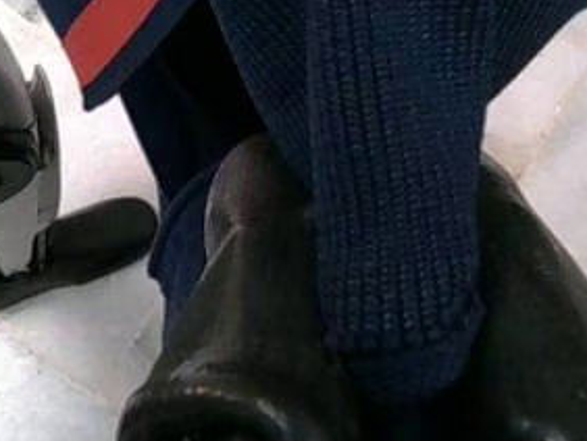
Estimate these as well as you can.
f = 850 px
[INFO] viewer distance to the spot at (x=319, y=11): 6.2 centimetres
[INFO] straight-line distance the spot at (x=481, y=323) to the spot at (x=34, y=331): 77.0 centimetres
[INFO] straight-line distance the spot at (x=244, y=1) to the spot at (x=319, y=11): 1.4 centimetres
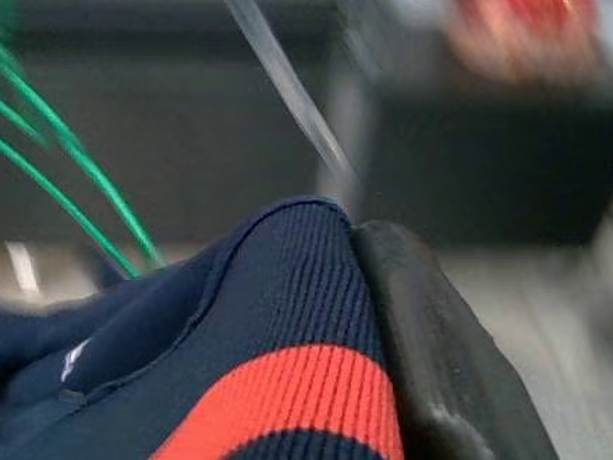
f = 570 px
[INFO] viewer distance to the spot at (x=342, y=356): 7.0 centimetres
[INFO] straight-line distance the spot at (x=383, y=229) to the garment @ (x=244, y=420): 3.7 centimetres
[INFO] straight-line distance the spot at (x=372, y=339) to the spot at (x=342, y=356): 0.4 centimetres
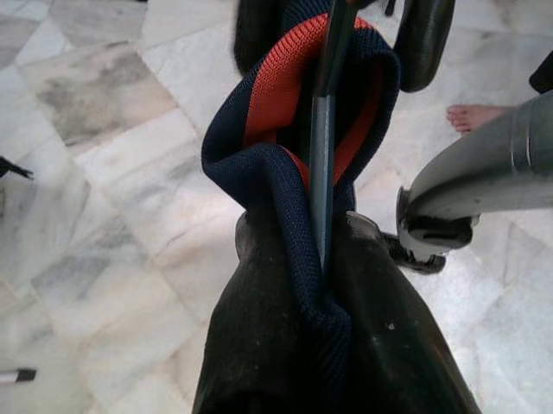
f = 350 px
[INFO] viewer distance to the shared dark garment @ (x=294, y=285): 5.9 centimetres
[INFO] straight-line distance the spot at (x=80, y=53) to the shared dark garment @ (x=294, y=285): 121.8 centimetres
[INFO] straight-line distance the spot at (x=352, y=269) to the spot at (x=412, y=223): 41.3 centimetres
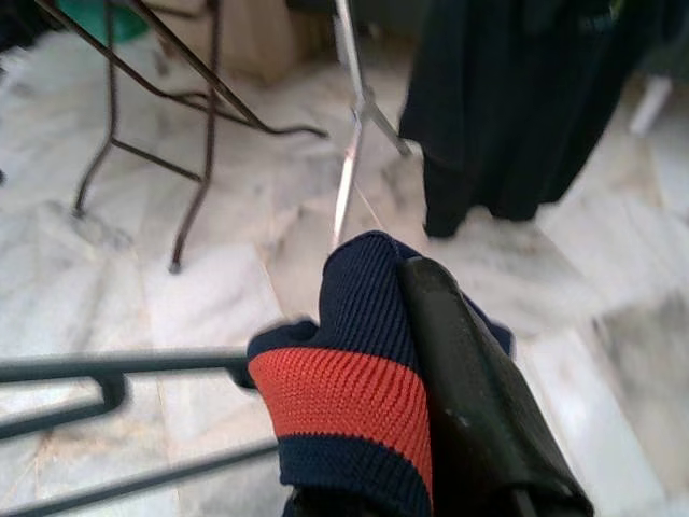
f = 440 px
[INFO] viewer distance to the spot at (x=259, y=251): 106.1 centimetres
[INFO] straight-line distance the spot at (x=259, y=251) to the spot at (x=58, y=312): 48.7 centimetres
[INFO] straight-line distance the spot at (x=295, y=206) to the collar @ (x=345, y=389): 110.3 centimetres
